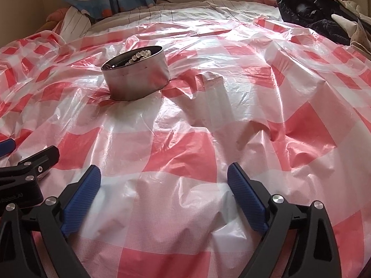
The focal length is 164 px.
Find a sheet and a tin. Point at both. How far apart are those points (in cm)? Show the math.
Sheet: pixel (190, 143), depth ≈ 14.2 cm
Tin: pixel (138, 80), depth ≈ 20.6 cm
Difference in the image plane ≈ 9.3 cm
Depth difference = 20.6 - 14.2 = 6.4 cm
Straight-line distance = √(difference in the image plane² + depth difference²) = √(9.3² + 6.4²) = 11.3 cm
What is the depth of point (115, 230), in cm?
8.5
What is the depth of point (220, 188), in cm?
10.0
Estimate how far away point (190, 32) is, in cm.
38.7
